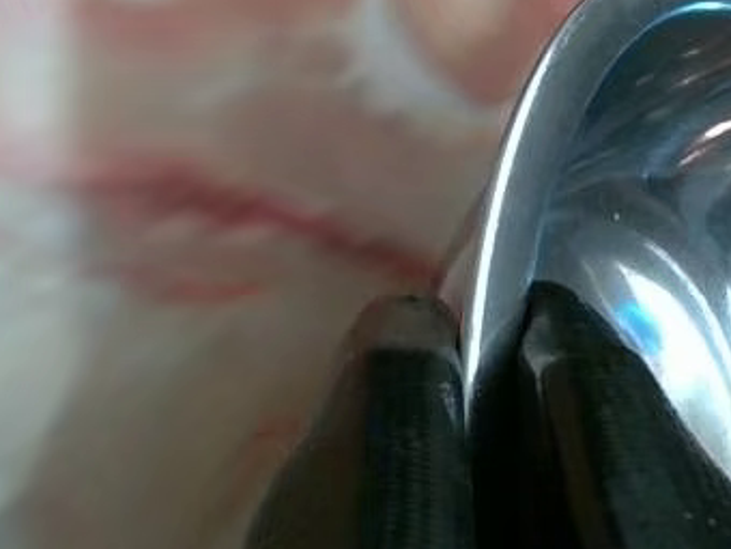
**Which is the more distant of the spot at (708, 63) and the spot at (454, 20)?**
the spot at (454, 20)

**does the spot at (13, 110) sit closer to the lens than the spot at (295, 76) does
Return a boolean.**
true

**Compute the depth of the spot at (463, 82) in camera coordinates. In mm, please.**
about 209 mm

**For this image, determine the depth of the spot at (41, 48). In mm, please.**
about 135 mm

**How far off is the spot at (18, 160) from whoever took this picture (mm)?**
about 124 mm

**Please give distance of the spot at (13, 110) from the spot at (18, 160). In mm, please.**
about 8 mm

**Can you measure the spot at (454, 20) to the spot at (708, 63) (mm)?**
about 84 mm

